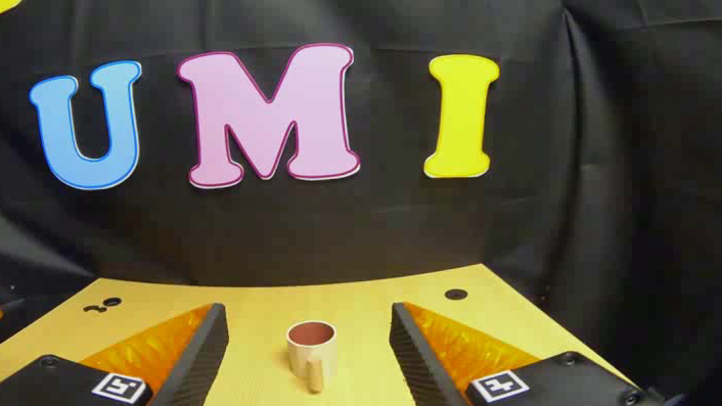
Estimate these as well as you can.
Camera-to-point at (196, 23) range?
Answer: The camera is 0.495m from the point at (196, 23).
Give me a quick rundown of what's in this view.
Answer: Two gripper fingers with orange parts and black-and-white square markers reach in from the bottom left and right. Between them a small cup sits on a light yellowish table with its handle toward the camera. Behind it is a black cloth backdrop with big letters U, M and I on it.
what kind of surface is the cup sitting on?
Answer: It's on a light yellowish, wood-toned tabletop.
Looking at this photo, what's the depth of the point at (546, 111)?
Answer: About 0.729m from the camera.
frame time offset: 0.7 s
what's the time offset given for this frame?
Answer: 0.7 s
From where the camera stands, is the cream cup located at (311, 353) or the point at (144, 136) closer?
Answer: The cream cup located at (311, 353) is closest.
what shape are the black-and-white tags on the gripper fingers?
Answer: Square
